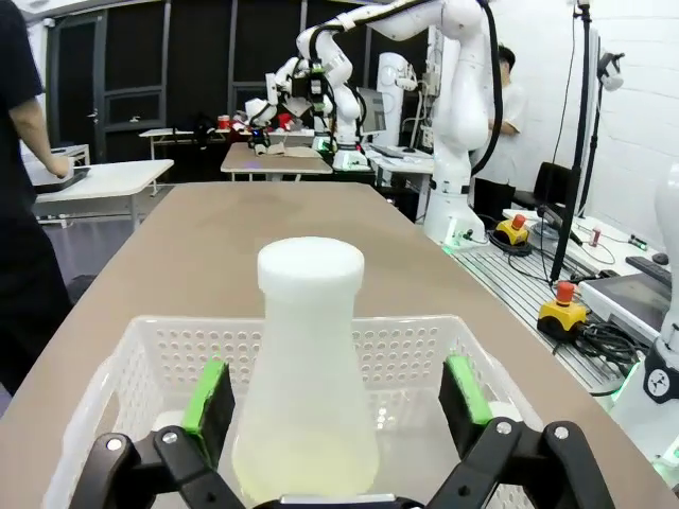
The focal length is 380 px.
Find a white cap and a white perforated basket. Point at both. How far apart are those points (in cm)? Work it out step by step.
White cap: pixel (305, 267), depth: about 16.8 cm
White perforated basket: pixel (138, 392), depth: about 26.2 cm
Gap across the image: about 17.5 cm
Depth gap = 26.2 - 16.8 = 9.4 cm
Distance = sqrt(gap across the image^2 + depth gap^2) = sqrt(17.5^2 + 9.4^2) = 19.9 cm
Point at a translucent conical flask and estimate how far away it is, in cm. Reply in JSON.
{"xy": [305, 440], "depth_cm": 18.6}
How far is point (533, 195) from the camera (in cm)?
297.0
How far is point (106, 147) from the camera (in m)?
4.166
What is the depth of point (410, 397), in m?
0.333
